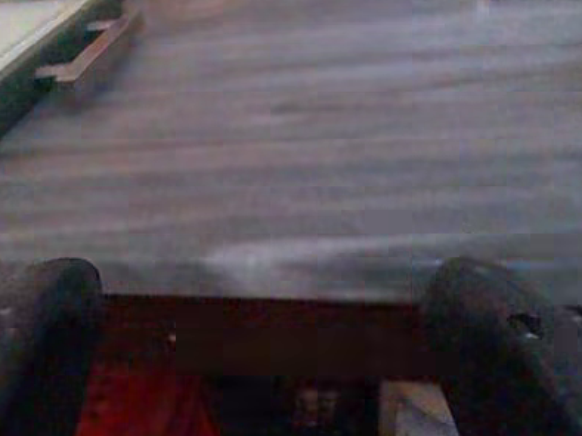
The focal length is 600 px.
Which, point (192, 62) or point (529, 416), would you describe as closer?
point (529, 416)

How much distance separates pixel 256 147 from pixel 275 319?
84mm

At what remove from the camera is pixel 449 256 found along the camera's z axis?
184 mm

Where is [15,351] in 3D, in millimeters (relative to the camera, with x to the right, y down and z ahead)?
(-32, 15, 65)

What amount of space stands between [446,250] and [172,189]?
3.93 inches

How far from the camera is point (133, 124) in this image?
0.904 feet

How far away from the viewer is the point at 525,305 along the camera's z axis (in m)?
0.082

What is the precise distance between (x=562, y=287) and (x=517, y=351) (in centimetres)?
12.0

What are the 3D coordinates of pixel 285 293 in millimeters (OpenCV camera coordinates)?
(-2, 24, 189)

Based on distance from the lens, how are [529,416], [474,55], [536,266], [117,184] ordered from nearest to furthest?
[529,416] < [536,266] < [117,184] < [474,55]

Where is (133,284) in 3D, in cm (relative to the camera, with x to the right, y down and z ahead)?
(-5.1, 2.2, 19.1)

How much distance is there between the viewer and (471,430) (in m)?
0.087

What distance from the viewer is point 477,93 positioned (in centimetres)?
29.0

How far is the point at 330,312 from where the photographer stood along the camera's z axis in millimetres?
192

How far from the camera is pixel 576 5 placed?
16.34 inches

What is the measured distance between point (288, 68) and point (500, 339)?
0.272 metres

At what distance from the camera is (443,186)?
0.716 ft

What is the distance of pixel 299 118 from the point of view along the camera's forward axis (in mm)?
274

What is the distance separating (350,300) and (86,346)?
4.28 inches

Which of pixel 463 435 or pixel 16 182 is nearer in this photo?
pixel 463 435

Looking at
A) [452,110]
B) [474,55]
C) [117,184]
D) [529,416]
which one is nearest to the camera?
[529,416]

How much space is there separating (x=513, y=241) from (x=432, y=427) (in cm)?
56.0

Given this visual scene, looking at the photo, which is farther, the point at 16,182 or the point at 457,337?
the point at 16,182
